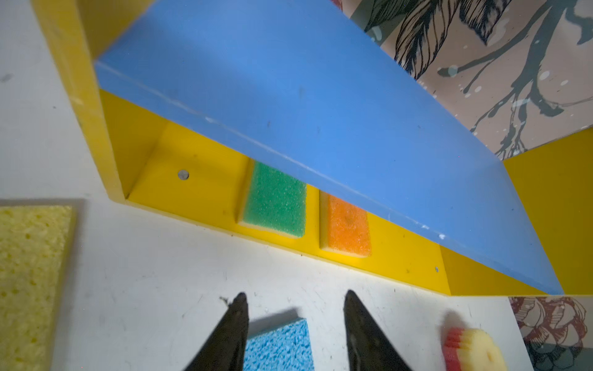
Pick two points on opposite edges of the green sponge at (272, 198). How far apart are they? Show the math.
Real span ≈ 6.8 cm
Edges: (246, 193), (306, 206)
Span in the image = √((306 - 246)² + (206 - 193)²) = 61 px
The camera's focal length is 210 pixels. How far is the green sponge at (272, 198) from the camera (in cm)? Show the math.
Depth = focal length · real span / span in the image = 210 · 6.8 / 61 = 23.4 cm
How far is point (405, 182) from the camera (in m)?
0.155
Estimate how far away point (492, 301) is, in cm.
46.4
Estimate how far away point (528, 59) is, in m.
0.422
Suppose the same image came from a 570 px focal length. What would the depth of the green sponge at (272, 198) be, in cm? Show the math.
Depth = focal length · real span / span in the image = 570 · 6.8 / 61 = 63.5 cm
